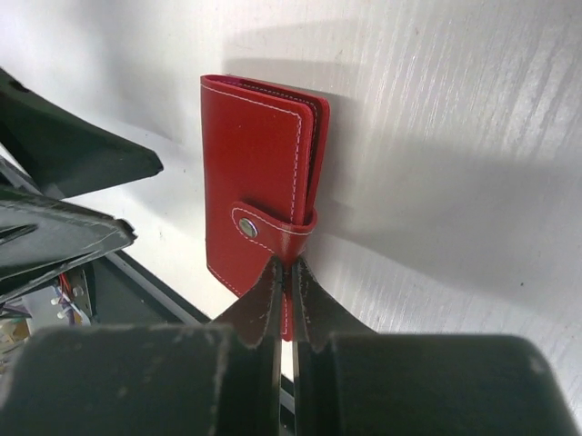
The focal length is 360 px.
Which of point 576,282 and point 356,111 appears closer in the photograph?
point 576,282

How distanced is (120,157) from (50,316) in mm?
500

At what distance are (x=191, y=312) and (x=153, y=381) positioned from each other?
0.25 meters

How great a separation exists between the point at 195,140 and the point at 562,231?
17.8 centimetres

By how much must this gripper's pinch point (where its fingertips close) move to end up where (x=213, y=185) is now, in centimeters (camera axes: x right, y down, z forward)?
(-3.6, -3.4, 2.4)

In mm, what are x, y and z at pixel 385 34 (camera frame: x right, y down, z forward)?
(33, -64, 121)

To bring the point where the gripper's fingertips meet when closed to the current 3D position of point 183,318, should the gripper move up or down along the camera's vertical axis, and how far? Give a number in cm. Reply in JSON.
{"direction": "down", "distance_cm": 6.1}

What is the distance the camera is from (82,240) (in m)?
0.15

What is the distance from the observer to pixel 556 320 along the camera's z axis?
0.11 meters

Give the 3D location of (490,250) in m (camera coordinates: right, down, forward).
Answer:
(0.067, 0.011, 0.117)

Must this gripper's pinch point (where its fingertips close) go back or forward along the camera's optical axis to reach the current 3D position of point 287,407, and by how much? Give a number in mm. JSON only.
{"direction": "back", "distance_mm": 40}

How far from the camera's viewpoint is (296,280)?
11.4 centimetres

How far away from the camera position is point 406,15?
11.4 cm

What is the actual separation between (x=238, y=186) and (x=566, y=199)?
119 mm

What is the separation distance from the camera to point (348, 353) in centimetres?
3.1

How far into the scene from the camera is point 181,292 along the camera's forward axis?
10.47 inches

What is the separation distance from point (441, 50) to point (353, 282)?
0.319 feet

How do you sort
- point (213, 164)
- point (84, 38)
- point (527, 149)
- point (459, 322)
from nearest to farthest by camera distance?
point (527, 149), point (459, 322), point (213, 164), point (84, 38)

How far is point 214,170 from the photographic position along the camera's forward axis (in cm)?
17.0

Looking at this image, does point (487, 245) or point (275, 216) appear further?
point (275, 216)

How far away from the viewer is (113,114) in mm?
260

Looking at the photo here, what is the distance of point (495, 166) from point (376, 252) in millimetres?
56

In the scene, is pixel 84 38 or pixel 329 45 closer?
pixel 329 45

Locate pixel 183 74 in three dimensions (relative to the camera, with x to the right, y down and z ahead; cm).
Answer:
(-6.0, -8.1, 19.9)

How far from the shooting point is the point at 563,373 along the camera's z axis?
112 mm

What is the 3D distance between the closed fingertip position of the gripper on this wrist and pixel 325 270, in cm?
2.7

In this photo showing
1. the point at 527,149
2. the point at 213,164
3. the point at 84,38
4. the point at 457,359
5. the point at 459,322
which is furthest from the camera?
the point at 84,38
